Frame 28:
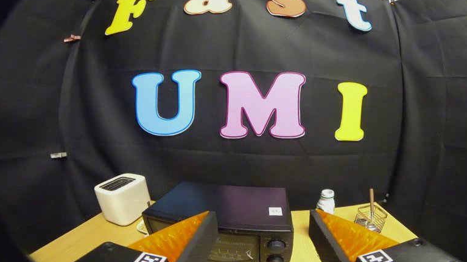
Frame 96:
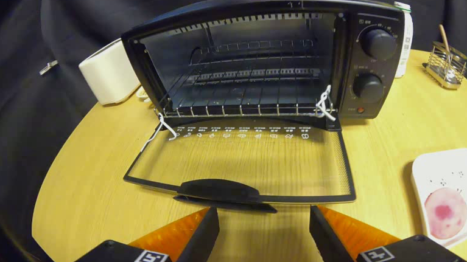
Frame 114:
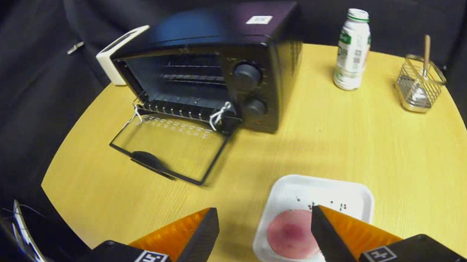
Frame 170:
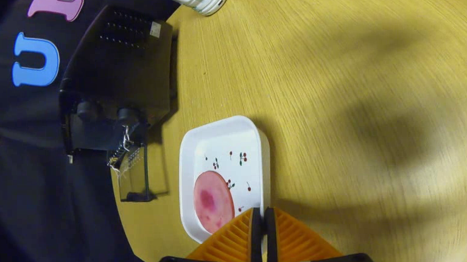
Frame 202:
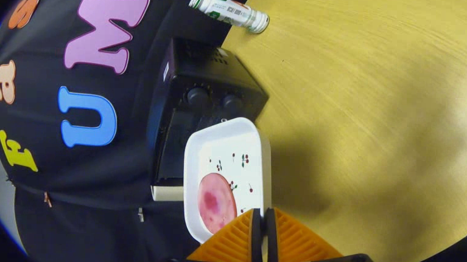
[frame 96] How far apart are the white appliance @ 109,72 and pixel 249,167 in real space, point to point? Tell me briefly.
Taking depth into account, the white appliance @ 109,72 and pixel 249,167 are 404 mm apart.
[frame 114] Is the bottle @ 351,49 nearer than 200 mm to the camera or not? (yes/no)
no
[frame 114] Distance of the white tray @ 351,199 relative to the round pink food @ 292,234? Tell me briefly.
From the round pink food @ 292,234 to the white tray @ 351,199 it is 106 mm.
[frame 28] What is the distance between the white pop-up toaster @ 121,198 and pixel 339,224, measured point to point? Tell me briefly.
The distance from the white pop-up toaster @ 121,198 to pixel 339,224 is 648 mm.
